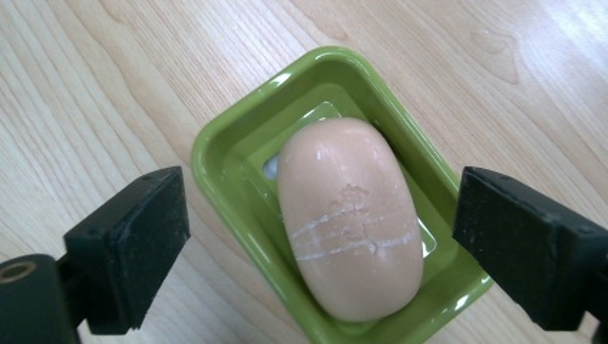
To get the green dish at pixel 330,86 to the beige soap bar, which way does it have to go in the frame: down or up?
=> down
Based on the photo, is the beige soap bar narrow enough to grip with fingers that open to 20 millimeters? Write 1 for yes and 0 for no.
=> 0
